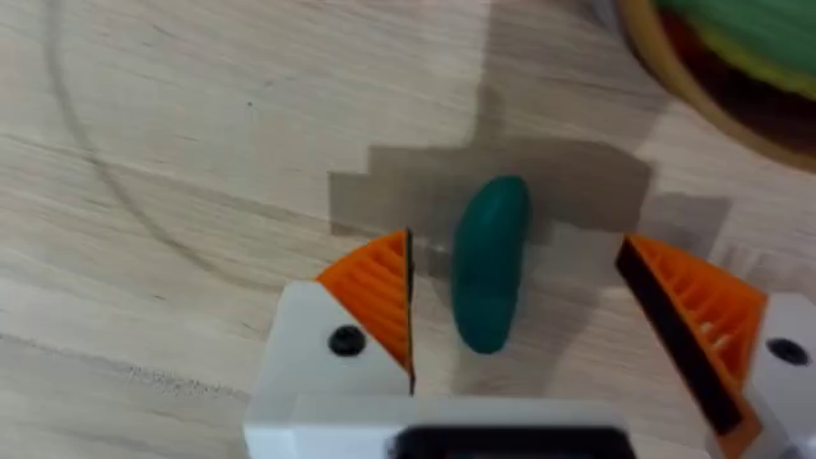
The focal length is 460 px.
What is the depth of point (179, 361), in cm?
28.5
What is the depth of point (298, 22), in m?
0.183
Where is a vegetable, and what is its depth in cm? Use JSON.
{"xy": [491, 260], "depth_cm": 19.6}
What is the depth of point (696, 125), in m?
0.192
